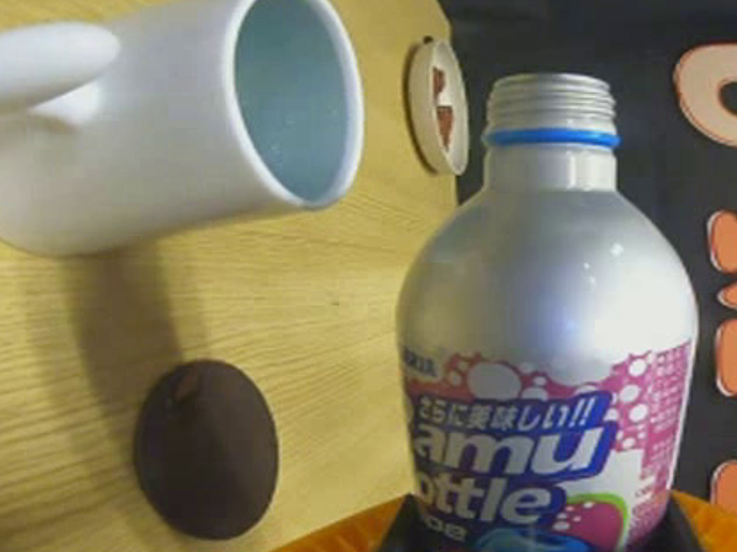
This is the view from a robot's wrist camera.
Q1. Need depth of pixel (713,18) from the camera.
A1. Roughly 73.1 cm.

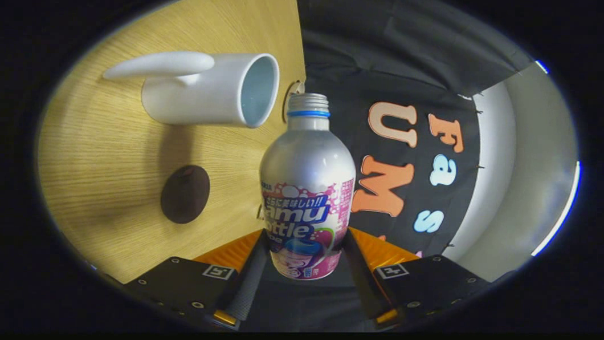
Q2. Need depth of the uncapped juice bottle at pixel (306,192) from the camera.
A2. Roughly 10.1 cm.

